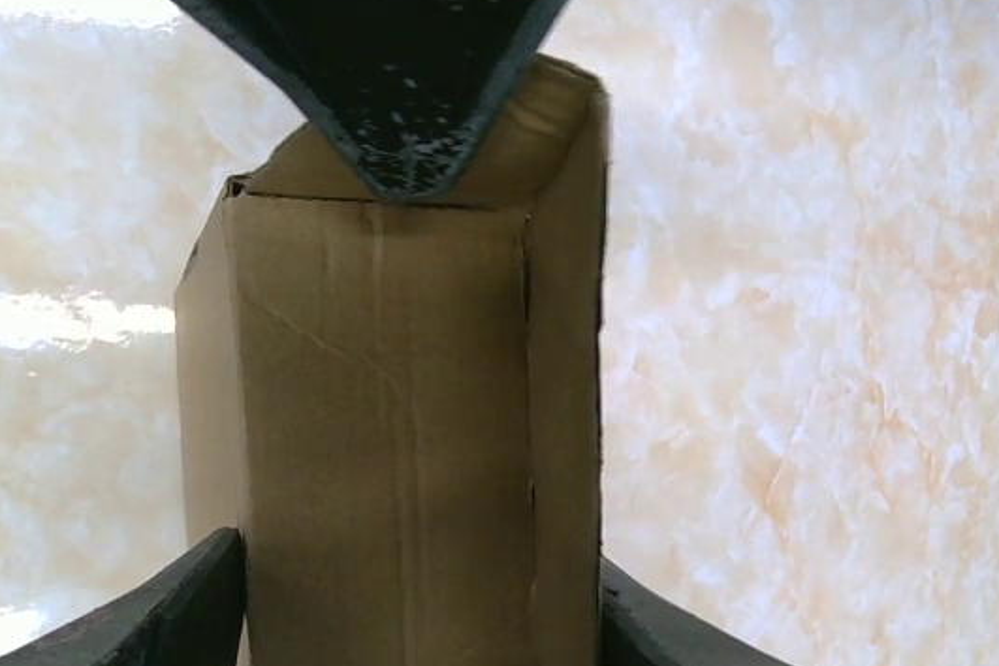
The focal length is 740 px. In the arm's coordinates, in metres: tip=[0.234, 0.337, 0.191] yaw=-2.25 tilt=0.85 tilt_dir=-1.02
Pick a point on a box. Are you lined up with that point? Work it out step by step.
Box: at (390, 362)
Going straight down, the gripper lands at: (399, 544)
Gap right in the picture: about -0.005 m
Gap up in the picture: about 0.037 m
Picture right, in the arm's axes = (cos(yaw), sin(yaw)) = (cos(-2.25), sin(-2.25)) = (-0.628, -0.778)
Picture up, in the arm's axes = (-sin(yaw), cos(yaw)) = (0.778, -0.628)
Move = gap right * picture right + gap up * picture up = -0.005 * (-0.628, -0.778) + 0.037 * (0.778, -0.628) = (0.032, -0.019) m
New position = tip + move = (0.234, 0.337) + (0.032, -0.019) = (0.266, 0.318) m
Distance to move = sqrt(0.032^2 + (-0.019)^2) = 0.037 m
Lined up (within 0.02 m)? 0.037 >= 0.02, so no
